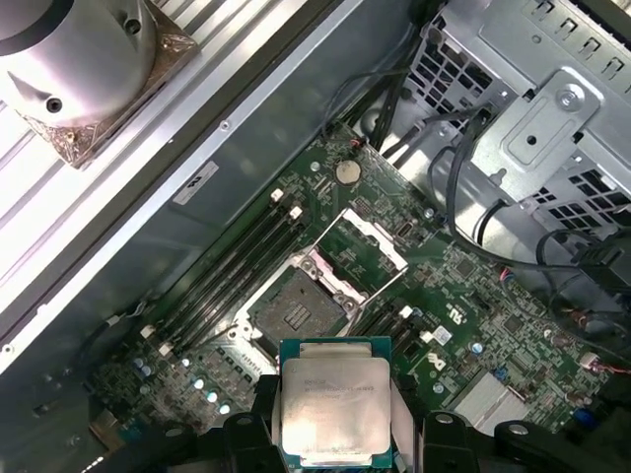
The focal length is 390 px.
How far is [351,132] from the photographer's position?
0.33 metres

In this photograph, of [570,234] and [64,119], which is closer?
[570,234]

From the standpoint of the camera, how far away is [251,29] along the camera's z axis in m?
0.35

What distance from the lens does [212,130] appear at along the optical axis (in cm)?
17.6

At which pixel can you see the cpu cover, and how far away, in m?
(384,243), 0.315 m

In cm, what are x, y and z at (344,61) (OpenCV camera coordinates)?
(2.0, -11.2, 24.3)

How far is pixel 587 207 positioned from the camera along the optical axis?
0.924 feet

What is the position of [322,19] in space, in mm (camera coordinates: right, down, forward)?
(4, -101, 178)

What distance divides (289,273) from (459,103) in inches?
7.35

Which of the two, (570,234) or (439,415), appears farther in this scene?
(570,234)

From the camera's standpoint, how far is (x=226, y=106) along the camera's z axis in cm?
17.6

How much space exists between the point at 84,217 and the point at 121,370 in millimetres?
139

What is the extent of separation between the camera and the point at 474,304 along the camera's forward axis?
31.4 centimetres

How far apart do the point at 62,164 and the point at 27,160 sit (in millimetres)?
33

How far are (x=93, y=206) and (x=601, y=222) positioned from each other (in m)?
0.41

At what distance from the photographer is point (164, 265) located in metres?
0.28

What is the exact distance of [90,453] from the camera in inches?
10.59

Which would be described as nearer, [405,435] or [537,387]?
[405,435]
